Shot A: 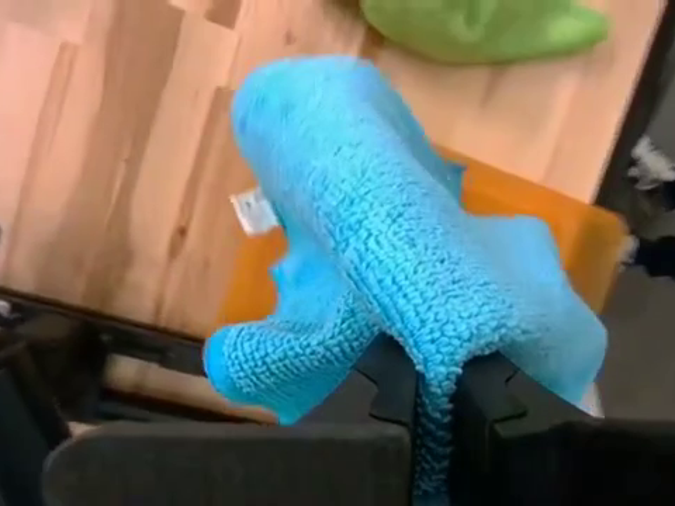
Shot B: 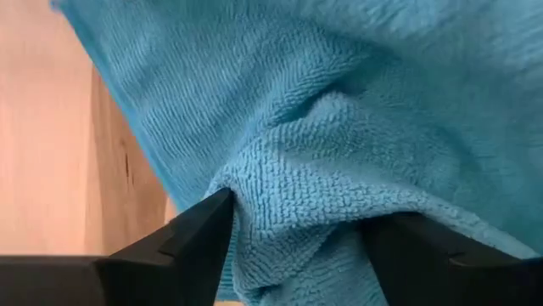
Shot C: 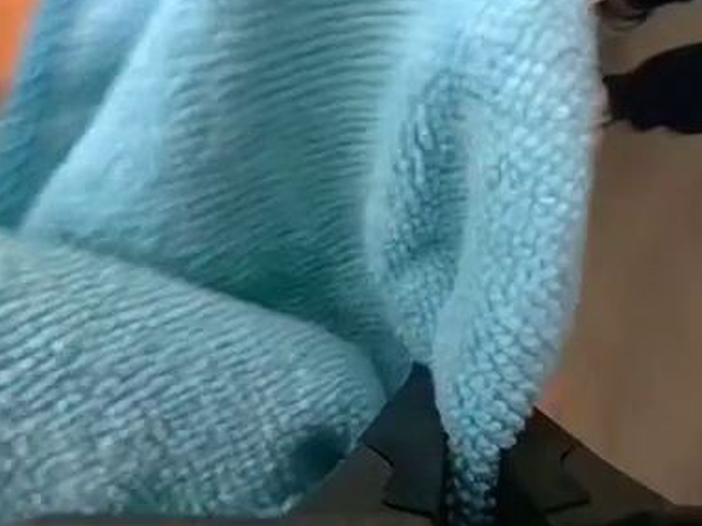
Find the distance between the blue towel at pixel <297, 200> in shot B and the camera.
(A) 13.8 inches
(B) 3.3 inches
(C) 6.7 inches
B
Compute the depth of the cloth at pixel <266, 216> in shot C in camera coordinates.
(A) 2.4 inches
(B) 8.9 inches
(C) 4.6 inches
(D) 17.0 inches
C
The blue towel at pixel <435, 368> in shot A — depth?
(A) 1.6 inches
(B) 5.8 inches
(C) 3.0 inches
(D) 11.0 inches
C
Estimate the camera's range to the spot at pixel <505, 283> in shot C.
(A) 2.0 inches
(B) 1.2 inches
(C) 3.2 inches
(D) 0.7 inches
C
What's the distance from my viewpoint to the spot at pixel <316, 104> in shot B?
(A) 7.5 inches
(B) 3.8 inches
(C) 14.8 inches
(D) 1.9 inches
B
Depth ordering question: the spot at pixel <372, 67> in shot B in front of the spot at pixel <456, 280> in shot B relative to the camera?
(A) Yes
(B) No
B
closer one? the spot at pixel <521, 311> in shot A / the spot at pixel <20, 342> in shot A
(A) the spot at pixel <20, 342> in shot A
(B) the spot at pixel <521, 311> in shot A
B
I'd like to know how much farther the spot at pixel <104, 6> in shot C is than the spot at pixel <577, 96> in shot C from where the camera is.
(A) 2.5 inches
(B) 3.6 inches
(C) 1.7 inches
C
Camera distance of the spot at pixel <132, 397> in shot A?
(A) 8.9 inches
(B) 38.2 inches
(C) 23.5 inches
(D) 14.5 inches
D
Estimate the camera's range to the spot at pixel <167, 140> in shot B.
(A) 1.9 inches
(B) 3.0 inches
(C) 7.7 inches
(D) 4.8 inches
D
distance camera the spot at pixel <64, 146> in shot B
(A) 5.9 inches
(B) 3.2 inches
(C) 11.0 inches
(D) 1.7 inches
A
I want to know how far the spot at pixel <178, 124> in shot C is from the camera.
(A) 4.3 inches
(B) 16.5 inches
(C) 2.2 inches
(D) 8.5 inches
A
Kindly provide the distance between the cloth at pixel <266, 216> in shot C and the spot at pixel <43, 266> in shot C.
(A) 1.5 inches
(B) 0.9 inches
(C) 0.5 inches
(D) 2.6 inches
A
